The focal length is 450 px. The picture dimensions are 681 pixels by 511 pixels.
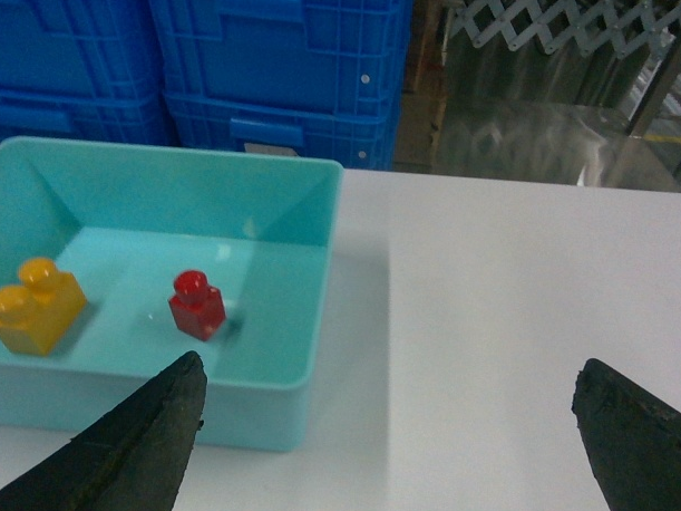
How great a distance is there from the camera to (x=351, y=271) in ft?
1.483

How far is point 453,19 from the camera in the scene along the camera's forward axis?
1.317m

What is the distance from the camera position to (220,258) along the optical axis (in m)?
0.452

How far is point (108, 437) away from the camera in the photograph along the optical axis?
7.1 cm

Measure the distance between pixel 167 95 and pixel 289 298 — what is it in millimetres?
383

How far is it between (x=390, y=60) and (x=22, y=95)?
487 mm

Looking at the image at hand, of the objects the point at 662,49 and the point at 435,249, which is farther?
the point at 662,49

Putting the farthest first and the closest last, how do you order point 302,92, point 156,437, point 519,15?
point 519,15
point 302,92
point 156,437

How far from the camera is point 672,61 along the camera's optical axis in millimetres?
1133

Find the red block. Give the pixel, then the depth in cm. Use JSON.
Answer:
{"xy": [197, 304], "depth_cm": 35.6}

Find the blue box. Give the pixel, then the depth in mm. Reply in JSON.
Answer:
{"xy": [319, 224], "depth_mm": 453}

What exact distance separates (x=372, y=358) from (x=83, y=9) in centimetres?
51.5

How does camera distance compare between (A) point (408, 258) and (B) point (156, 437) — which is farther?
(A) point (408, 258)

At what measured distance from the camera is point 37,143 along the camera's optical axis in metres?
0.417

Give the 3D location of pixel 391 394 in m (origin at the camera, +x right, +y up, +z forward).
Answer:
(0.040, -0.111, 0.353)

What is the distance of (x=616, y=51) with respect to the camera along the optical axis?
136.2 cm

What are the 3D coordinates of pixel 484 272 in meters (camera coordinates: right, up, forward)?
(0.149, -0.019, 0.464)

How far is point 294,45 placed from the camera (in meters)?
0.550

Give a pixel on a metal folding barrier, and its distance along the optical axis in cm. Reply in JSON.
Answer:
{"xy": [563, 26], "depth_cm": 133.0}

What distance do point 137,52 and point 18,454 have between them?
1.578 feet
